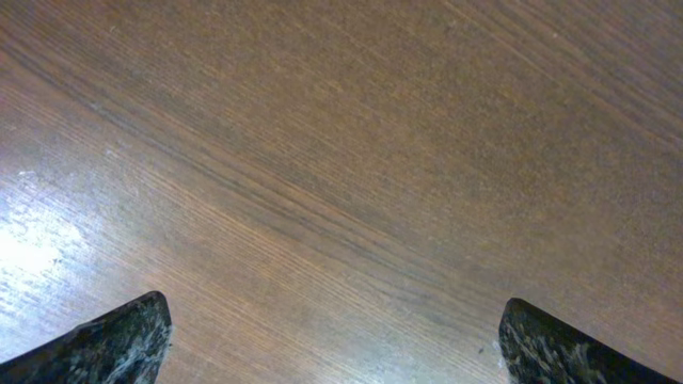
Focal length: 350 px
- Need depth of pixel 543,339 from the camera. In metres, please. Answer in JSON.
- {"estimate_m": 0.078}
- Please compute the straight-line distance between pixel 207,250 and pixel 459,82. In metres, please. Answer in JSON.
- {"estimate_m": 0.190}
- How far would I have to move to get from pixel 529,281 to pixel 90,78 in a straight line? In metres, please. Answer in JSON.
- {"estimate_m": 0.305}
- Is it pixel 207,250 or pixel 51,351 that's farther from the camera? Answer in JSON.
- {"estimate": "pixel 207,250"}
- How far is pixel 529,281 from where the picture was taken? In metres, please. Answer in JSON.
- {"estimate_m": 0.228}
